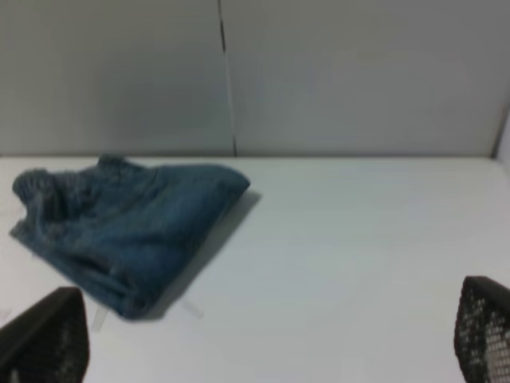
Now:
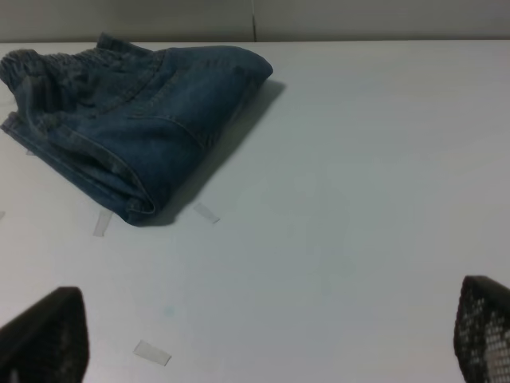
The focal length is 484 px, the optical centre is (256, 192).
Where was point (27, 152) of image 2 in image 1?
[32, 256]
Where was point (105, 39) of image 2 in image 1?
[106, 158]
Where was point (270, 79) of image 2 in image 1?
[248, 190]
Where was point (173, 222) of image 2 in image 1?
[162, 317]
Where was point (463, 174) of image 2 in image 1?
[413, 272]
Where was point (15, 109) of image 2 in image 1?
[23, 217]
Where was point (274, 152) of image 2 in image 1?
[251, 253]
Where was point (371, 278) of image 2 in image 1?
[336, 366]
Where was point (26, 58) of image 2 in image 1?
[39, 177]
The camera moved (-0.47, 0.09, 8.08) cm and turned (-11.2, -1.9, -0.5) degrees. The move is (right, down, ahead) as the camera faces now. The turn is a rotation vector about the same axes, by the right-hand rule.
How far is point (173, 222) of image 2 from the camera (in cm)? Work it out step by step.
Same point in image 1: (162, 317)
Lens distortion: small
Without the rotation = (162, 317) rotated by (11.2, 1.9, 0.5) degrees = (181, 219)
Disparity in x = 181 - 173 = 8 px, too small to triangulate
Depth ~ 45.4 cm
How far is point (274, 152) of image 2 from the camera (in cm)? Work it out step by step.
Same point in image 1: (251, 253)
Lens distortion: small
Without the rotation = (251, 253) rotated by (11.2, 1.9, 0.5) degrees = (267, 158)
Disparity in x = 267 - 274 = -7 px, too small to triangulate
Depth ~ 51.1 cm
